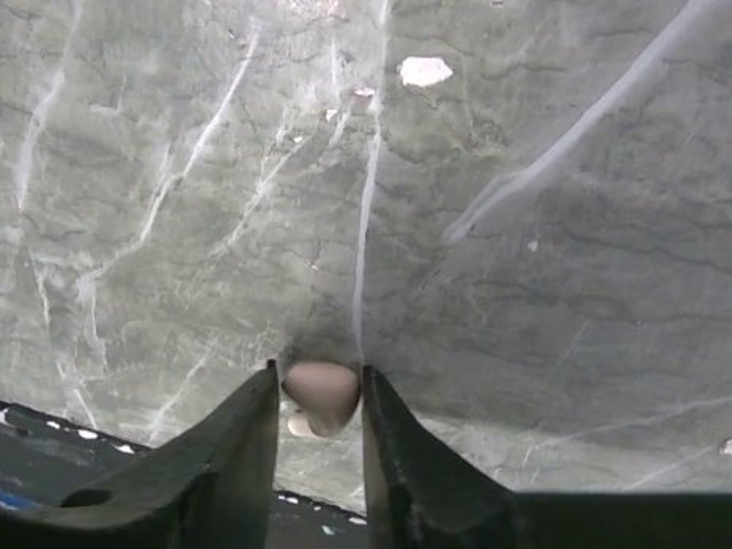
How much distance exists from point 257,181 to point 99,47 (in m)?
0.037

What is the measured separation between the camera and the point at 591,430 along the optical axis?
0.142m

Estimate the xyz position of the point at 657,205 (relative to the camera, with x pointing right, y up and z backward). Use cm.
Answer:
(4.9, 1.2, -10.7)

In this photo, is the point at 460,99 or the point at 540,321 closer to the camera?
the point at 460,99

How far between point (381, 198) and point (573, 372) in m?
0.056

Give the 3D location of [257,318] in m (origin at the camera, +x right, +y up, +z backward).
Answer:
(-0.026, -0.010, -0.144)

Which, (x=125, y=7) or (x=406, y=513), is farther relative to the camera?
(x=125, y=7)

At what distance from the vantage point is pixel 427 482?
0.262 feet

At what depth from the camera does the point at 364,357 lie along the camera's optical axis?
0.144 m

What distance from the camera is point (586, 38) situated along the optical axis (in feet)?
0.308

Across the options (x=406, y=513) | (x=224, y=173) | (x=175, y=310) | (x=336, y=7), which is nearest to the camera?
(x=406, y=513)

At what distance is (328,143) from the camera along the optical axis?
0.113 metres

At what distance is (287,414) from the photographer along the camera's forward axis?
163 millimetres

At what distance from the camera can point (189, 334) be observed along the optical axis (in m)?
0.153

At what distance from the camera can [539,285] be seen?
0.400ft

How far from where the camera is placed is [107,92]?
0.117 meters

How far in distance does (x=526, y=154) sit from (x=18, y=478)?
0.707 feet

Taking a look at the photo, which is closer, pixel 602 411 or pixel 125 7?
pixel 125 7

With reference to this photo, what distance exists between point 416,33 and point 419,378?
7.7cm

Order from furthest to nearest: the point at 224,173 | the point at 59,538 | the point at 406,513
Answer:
the point at 224,173 → the point at 406,513 → the point at 59,538

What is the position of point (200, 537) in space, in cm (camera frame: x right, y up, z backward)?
(-1.9, -3.0, -6.8)

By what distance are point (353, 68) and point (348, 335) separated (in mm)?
61

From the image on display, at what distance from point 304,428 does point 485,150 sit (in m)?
0.087
